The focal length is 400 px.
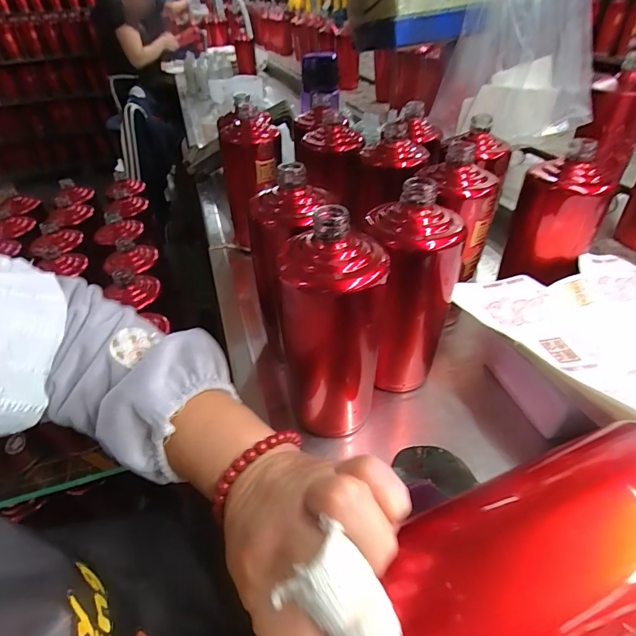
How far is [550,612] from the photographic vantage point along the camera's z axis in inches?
6.74

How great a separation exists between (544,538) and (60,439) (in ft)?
1.706

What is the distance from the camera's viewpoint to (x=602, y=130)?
0.569 metres

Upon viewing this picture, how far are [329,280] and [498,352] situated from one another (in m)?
0.239

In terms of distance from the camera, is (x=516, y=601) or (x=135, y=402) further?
(x=135, y=402)

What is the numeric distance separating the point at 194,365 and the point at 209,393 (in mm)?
22

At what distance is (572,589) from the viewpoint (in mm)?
173

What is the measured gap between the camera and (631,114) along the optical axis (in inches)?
21.79

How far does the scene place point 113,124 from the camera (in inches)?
88.75

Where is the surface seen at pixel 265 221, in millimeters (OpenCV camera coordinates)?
(-45, -82, 341)

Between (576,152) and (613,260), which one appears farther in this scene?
(613,260)

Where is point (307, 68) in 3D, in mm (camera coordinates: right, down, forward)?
(-19, -451, 723)

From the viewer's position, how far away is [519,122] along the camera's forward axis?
0.540 meters

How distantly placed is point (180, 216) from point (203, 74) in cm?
75.0

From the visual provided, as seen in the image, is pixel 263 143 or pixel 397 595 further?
pixel 263 143

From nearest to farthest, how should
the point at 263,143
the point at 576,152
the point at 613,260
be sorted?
1. the point at 576,152
2. the point at 613,260
3. the point at 263,143

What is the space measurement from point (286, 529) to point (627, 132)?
0.693 m

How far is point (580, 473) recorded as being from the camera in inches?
7.87

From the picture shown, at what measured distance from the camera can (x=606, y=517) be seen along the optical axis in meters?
0.186

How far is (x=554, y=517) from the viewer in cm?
18.9

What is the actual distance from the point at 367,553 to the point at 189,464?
132 millimetres

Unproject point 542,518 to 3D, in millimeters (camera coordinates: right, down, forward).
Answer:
(106, 95, 189)

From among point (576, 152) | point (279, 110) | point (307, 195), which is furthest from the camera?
point (279, 110)
